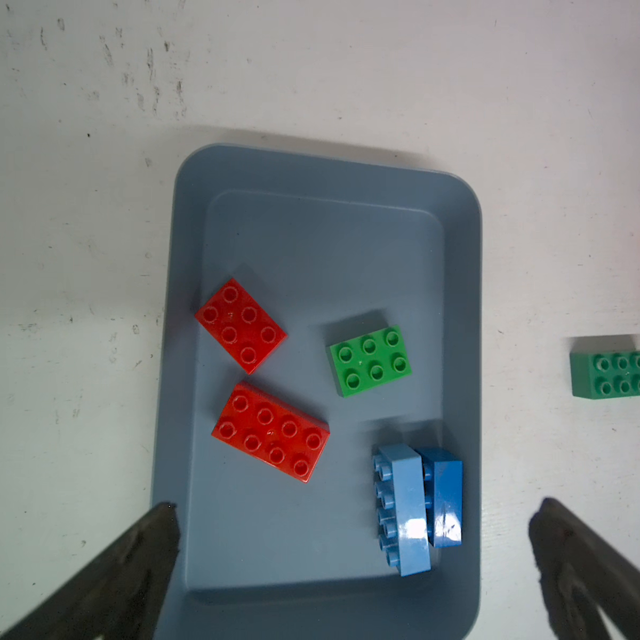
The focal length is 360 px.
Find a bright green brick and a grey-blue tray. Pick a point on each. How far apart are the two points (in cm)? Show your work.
Bright green brick: pixel (369, 358), depth ≈ 22.8 cm
Grey-blue tray: pixel (348, 243), depth ≈ 25.4 cm
Offset in the image plane ≈ 7.5 cm
Depth offset = 25.4 − 22.8 = 2.6 cm
Total distance = √(offset in the image plane² + depth offset²) = √(7.5² + 2.6²) = 7.9 cm
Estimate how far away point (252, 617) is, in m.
0.216
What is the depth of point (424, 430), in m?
0.253
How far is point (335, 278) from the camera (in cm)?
25.1
